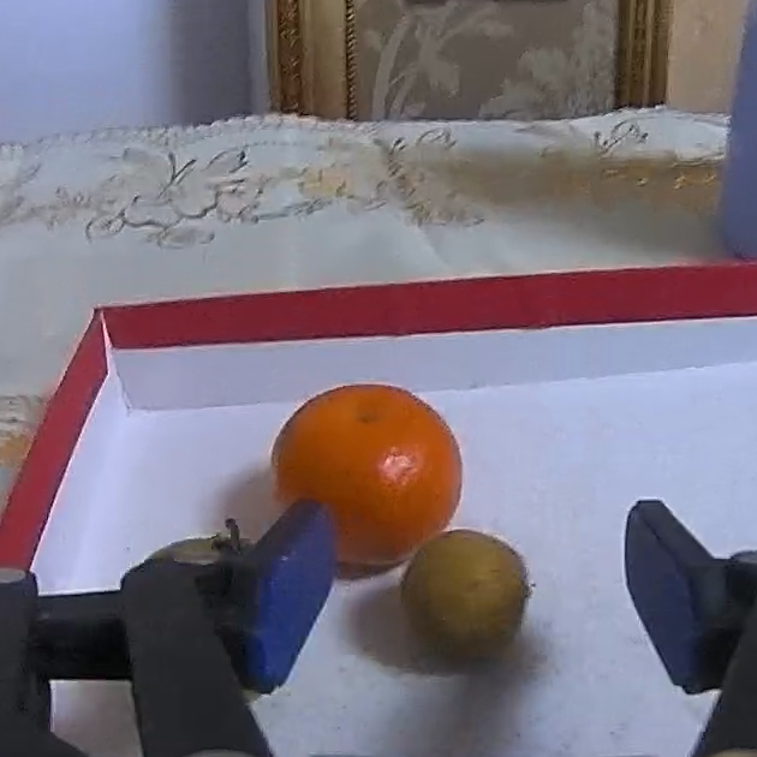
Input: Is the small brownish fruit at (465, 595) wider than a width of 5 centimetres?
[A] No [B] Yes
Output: [A] No
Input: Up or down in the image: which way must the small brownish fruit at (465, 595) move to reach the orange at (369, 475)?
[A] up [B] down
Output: [A] up
